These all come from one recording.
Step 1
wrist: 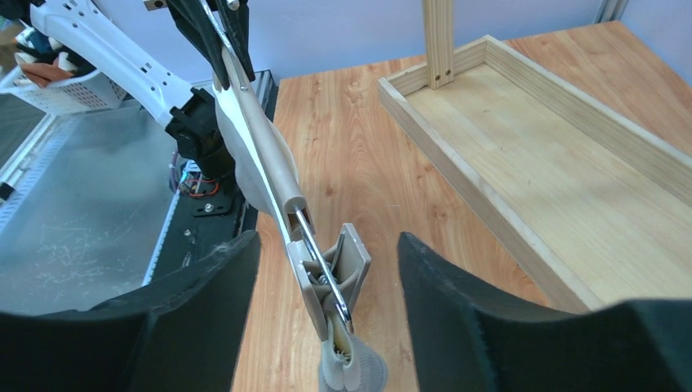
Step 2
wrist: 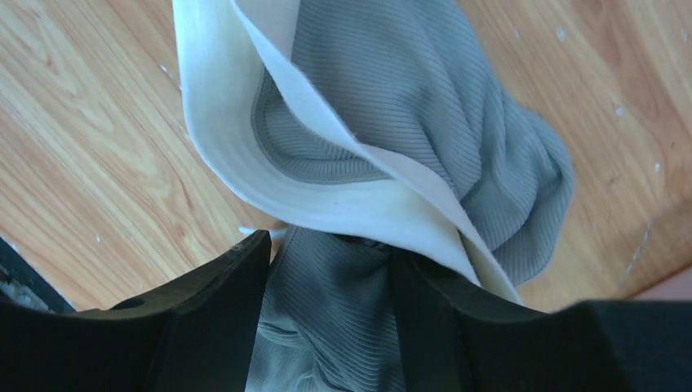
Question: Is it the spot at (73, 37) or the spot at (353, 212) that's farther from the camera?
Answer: spot at (73, 37)

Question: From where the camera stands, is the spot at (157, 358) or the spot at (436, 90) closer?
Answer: spot at (157, 358)

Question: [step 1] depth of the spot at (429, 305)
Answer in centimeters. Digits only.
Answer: 9.8

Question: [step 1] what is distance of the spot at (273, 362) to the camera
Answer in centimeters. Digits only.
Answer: 41.1

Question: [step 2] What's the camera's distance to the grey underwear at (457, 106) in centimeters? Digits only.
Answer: 12.8

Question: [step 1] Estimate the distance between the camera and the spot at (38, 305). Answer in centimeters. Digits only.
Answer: 52.0

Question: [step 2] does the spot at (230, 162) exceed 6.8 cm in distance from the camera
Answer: Yep

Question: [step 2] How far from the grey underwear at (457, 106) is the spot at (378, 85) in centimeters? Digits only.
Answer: 3.0

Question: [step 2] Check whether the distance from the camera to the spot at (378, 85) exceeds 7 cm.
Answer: Yep

